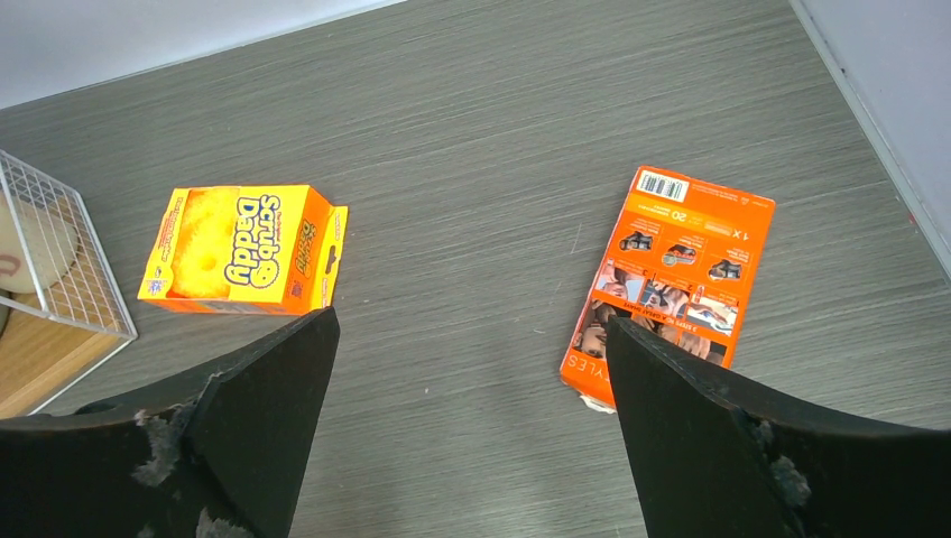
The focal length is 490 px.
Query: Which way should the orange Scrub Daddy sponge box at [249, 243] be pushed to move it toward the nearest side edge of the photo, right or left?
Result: left
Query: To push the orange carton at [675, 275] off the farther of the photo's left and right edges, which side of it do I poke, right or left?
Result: right
